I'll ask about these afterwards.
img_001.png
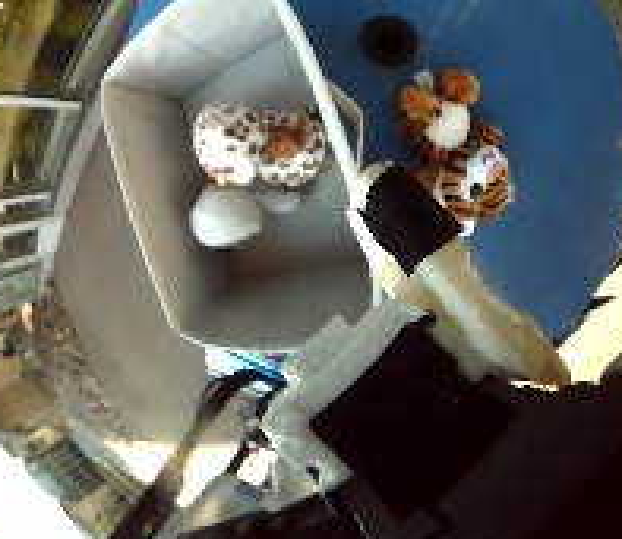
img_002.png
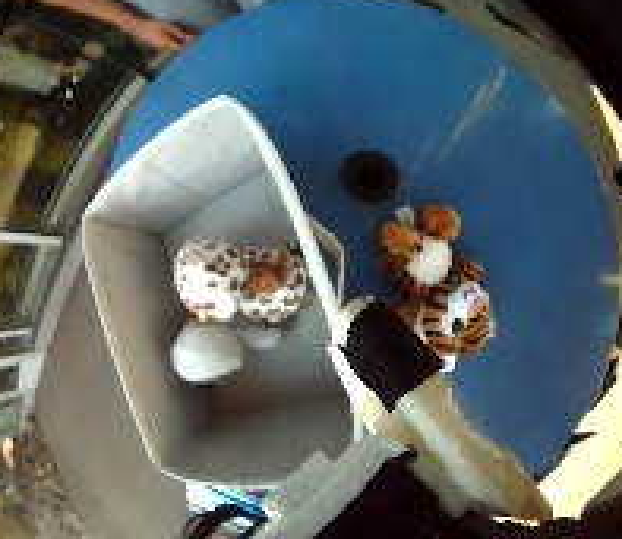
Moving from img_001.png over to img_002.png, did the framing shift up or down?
up
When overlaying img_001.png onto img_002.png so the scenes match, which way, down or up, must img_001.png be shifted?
down
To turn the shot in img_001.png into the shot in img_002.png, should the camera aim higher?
yes
